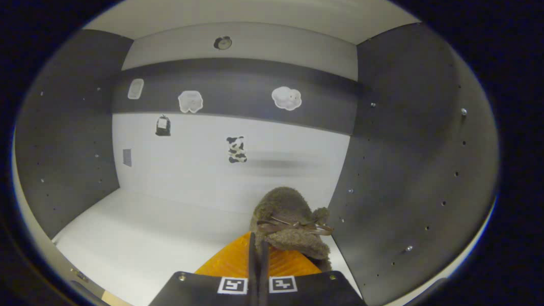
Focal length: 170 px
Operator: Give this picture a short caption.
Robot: Gripper with a fuzzy brown item between dark panels
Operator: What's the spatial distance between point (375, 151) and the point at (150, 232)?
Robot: About 37.8 centimetres.
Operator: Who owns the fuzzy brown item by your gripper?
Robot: I can't tell from the photo.
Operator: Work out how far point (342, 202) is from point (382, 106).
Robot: It comes to 19.3 centimetres.
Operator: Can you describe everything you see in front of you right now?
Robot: I see a wide, rounded view of a pale space with dark side panels dotted with small holes, and a dark band running across the far side. A fuzzy brown item is at my orange gripper, which has black-and-white square markers near it. Several small pale and dark shapes are spread across the far area.
